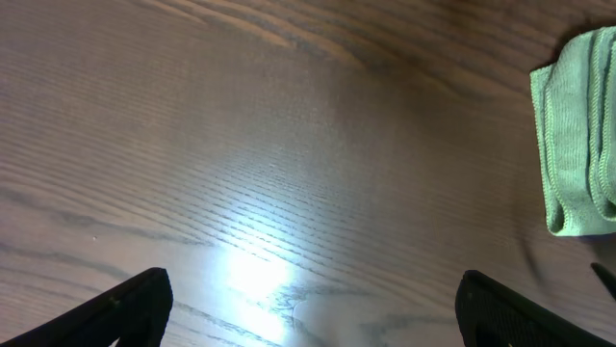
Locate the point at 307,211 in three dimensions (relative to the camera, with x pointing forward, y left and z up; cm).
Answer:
(26.8, 0.2, -3.2)

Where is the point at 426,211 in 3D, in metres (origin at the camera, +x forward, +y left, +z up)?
(0.262, -0.098, -0.031)

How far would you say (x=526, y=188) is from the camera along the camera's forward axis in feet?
0.837

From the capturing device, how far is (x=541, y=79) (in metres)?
0.241

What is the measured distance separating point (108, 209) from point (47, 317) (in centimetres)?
12.7

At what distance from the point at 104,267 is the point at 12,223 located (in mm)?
93

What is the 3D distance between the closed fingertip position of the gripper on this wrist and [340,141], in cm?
17.7

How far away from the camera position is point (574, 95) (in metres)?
0.235

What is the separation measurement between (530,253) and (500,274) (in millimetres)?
31

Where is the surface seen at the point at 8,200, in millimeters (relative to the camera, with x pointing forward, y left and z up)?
(282, 275, -24)

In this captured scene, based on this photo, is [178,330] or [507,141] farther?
[178,330]

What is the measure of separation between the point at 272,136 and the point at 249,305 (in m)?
0.153

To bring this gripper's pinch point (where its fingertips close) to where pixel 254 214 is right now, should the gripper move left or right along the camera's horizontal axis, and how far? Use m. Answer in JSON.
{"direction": "left", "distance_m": 0.047}

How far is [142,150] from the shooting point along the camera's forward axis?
0.269m

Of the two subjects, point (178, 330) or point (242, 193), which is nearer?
point (242, 193)

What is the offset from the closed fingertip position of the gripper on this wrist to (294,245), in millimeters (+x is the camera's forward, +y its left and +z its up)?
(177, 13, -28)

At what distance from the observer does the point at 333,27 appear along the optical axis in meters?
0.248

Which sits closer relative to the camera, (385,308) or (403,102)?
(403,102)

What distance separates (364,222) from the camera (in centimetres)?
26.7

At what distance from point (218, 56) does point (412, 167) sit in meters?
0.183

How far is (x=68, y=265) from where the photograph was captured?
0.287m

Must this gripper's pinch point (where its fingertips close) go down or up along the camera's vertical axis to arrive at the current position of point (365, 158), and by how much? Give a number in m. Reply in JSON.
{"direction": "up", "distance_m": 0.047}

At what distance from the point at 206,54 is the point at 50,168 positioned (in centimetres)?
17.5

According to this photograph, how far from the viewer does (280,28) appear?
0.250 meters

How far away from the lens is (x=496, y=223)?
0.854 feet
